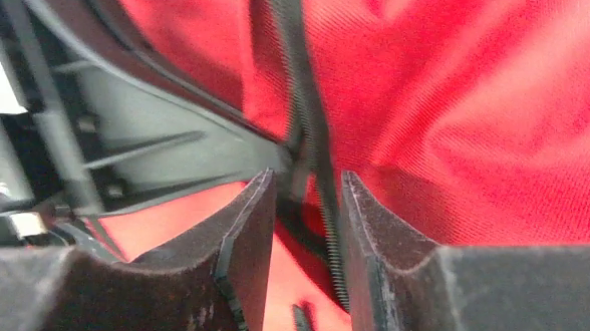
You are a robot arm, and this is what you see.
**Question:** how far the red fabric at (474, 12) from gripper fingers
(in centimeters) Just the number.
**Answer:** 9.0

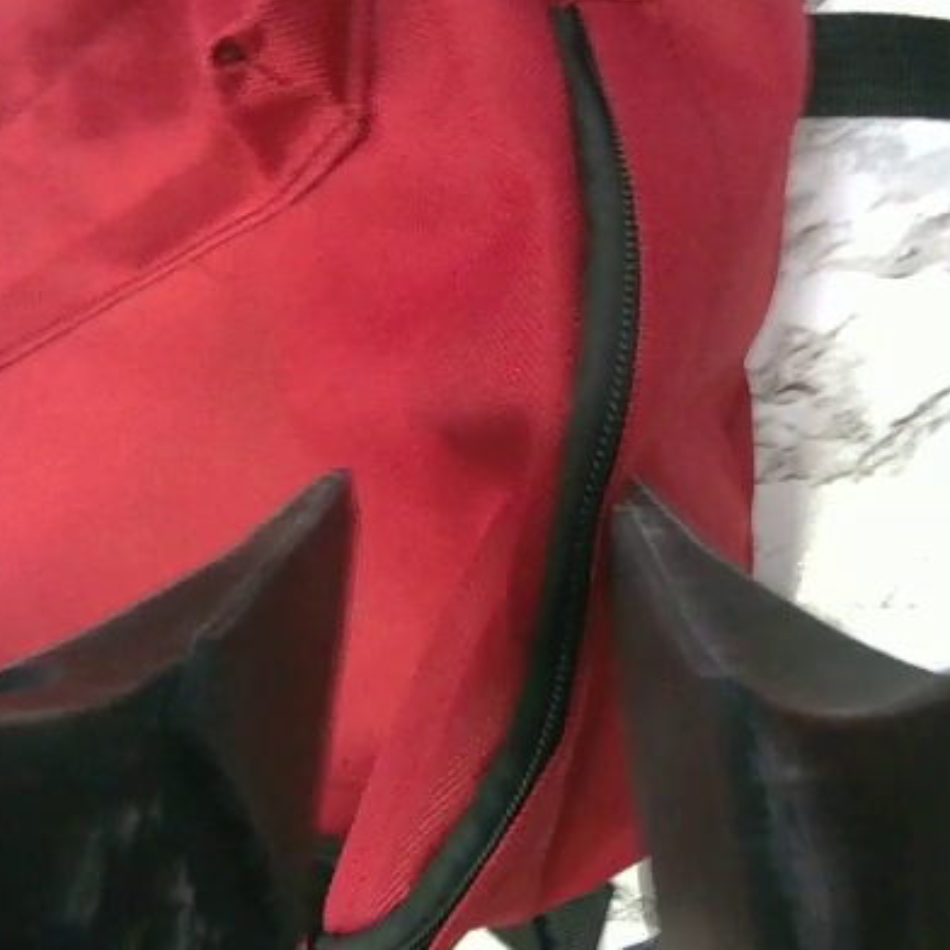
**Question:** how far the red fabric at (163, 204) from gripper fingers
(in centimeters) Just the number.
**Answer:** 10.8

